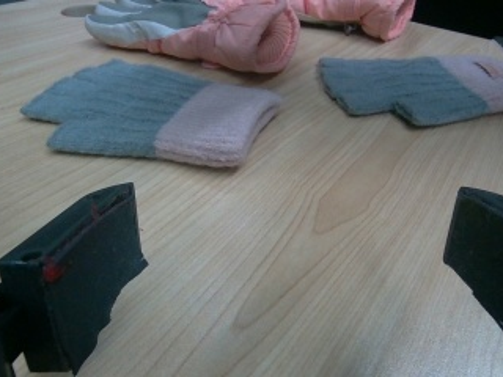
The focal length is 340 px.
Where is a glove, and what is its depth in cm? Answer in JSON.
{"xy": [231, 33], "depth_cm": 25.7}
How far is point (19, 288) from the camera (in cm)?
5.8
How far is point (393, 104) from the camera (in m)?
0.246
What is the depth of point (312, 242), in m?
0.158
